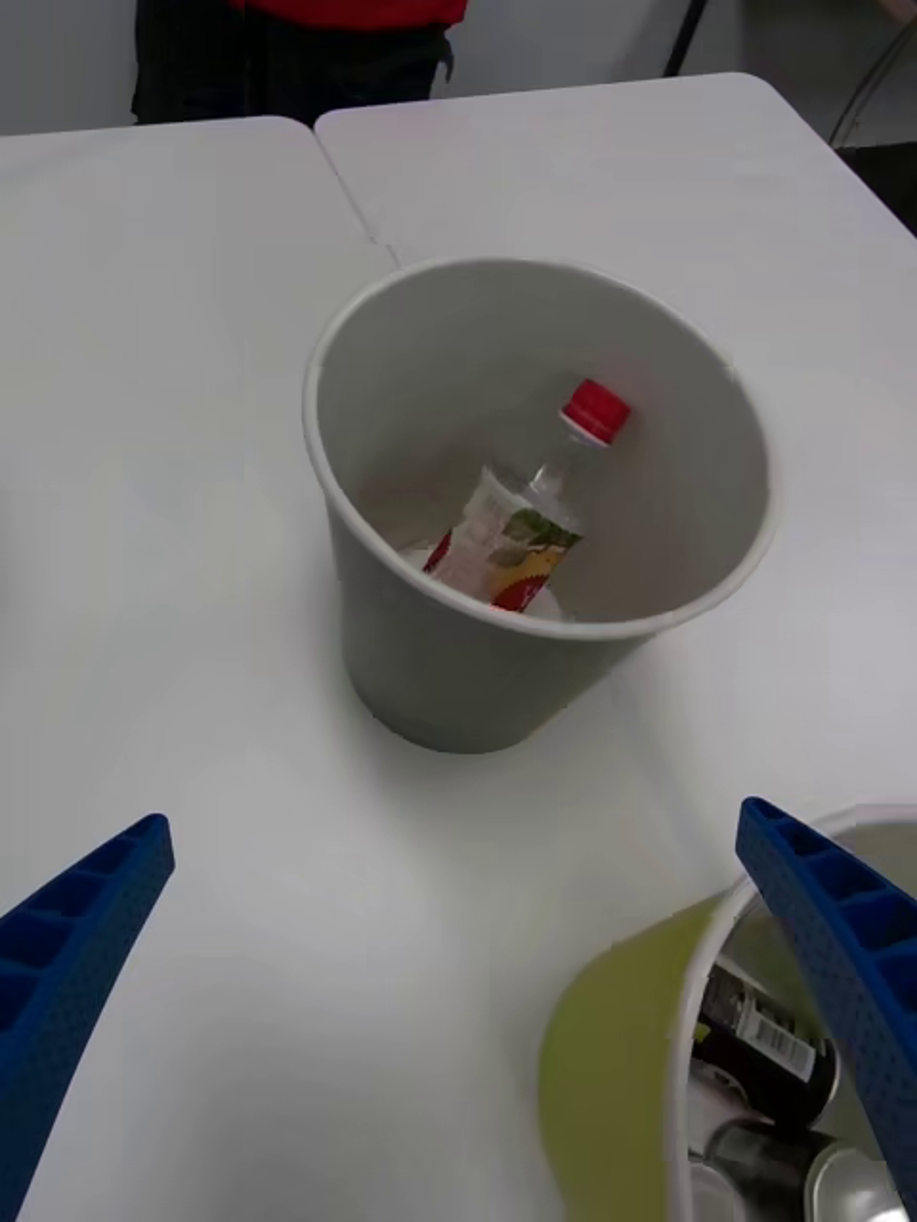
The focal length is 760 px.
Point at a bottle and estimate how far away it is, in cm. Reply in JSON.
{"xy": [507, 541], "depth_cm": 39.6}
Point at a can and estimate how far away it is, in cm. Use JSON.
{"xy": [782, 1066], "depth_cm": 36.9}
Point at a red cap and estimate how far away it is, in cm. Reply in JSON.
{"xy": [593, 409], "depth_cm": 39.2}
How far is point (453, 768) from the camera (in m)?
0.469
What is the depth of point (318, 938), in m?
0.409
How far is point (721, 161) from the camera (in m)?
0.838
